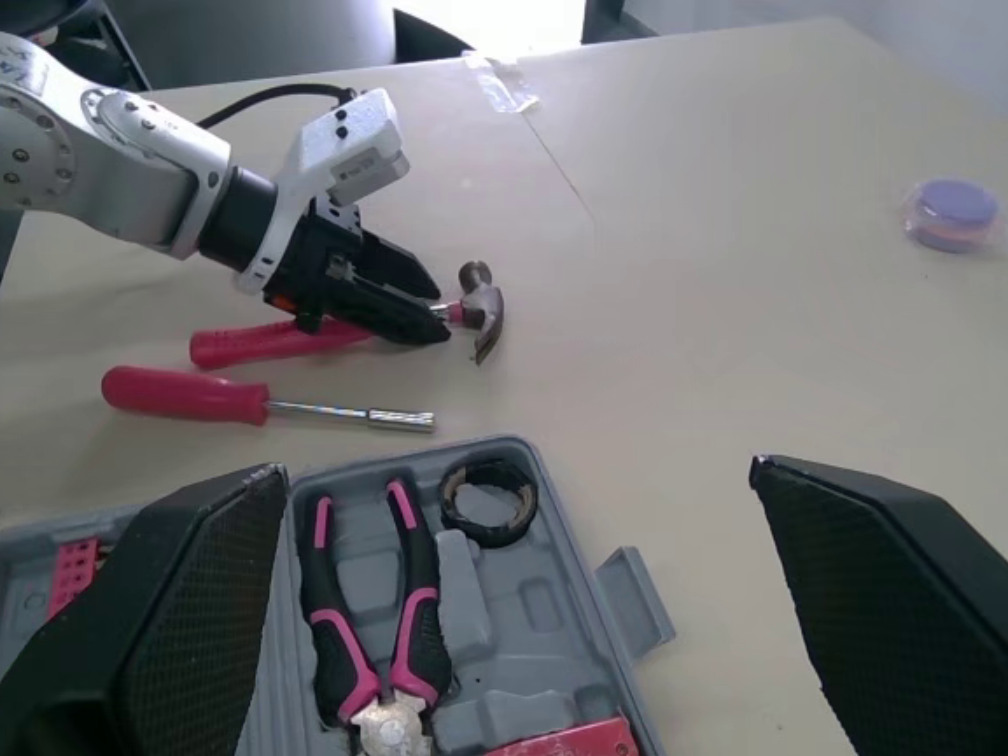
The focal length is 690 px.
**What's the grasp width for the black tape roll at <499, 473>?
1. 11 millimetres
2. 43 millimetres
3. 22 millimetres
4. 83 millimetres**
2. 43 millimetres

